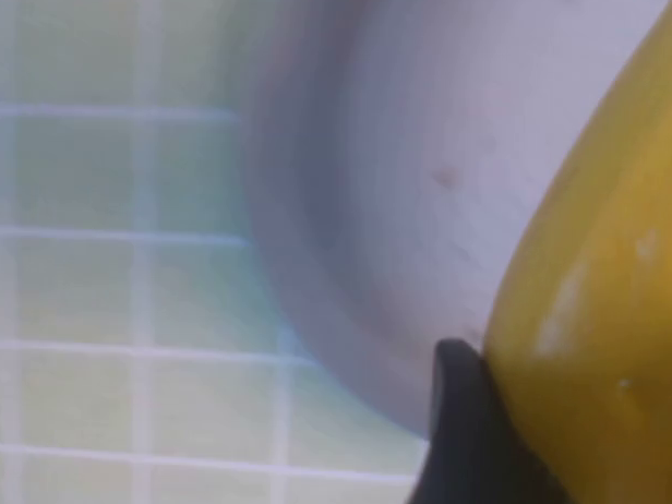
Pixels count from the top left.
How far away does the plate at (423, 189) sit from the point where this was shot? (in cm)
19.3
Does the banana at (598, 309) lie beyond 7 cm of the camera?
Yes
When you look at this picture and think about how far things are from the camera, which would you say is nearer, point (111, 367) or point (668, 402)?
point (668, 402)
What's the range from the camera to point (404, 219)? (in cm)
19.6
Give the depth of point (441, 406) relative to the camera. (in cm)
9.2
Find the distance between point (190, 150) and the camera. (in cm)
19.9
So how far away from us is point (297, 345) in this picture? (in cm)
20.6
Camera distance of point (189, 228)? (in cm)
20.3
